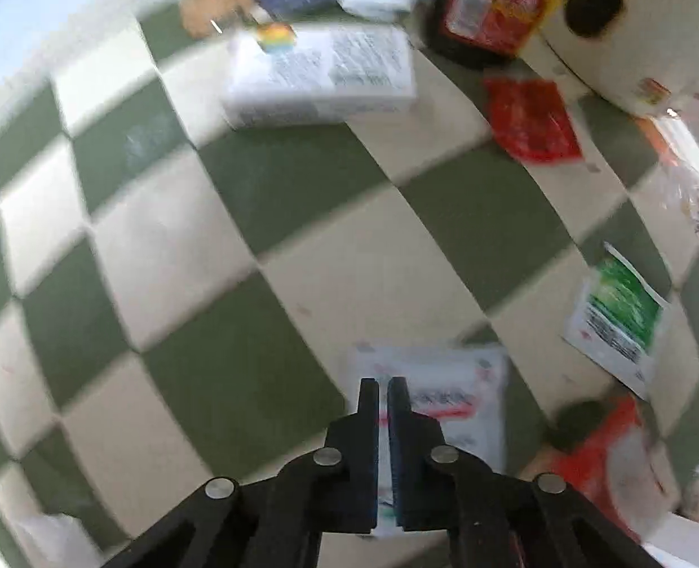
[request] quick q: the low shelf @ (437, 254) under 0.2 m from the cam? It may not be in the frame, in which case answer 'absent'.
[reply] absent
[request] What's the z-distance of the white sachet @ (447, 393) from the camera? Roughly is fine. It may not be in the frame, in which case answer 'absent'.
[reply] Approx. 0.16 m.
